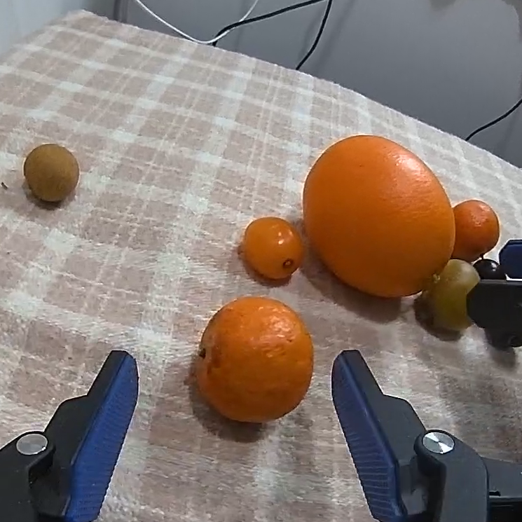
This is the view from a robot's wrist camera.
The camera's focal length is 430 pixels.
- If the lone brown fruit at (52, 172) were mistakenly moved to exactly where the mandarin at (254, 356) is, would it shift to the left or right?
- Right
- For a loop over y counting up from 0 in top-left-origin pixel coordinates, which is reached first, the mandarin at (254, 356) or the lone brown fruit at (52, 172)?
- The lone brown fruit
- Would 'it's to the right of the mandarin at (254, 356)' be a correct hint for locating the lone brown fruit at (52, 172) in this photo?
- No
